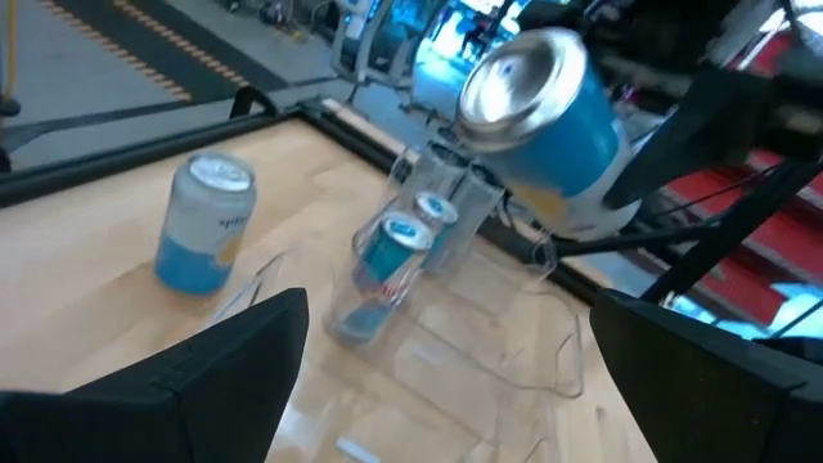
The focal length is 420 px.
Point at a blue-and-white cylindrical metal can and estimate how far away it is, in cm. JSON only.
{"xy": [538, 124], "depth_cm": 17.5}
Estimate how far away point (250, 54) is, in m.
3.526
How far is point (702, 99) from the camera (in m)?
0.198
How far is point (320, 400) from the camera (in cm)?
36.5
